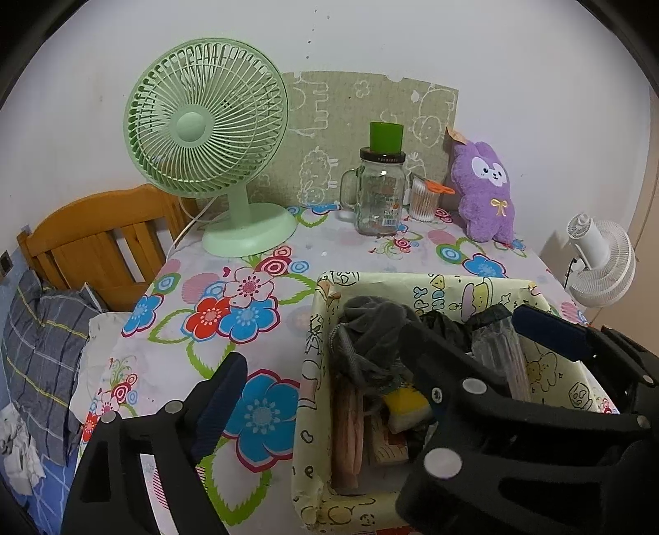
[request] What's the camera's distance to pixel 295,78, in centimetres?
[reply] 34.3
[request] is pixel 269,486 more distant from the lens than pixel 394,98
[reply] nope
[request] pixel 521,311 further than 7 cm from cam
[reply] yep
[request] How long would a straight line from pixel 269,486 to pixel 295,78 be, in centimetres?
[reply] 57.1
[request] is pixel 141,329 nearer to camera compared to pixel 266,473
[reply] nope
[request] Work out how far pixel 544,329 is from pixel 141,329. [centimetres]
[reply] 39.9
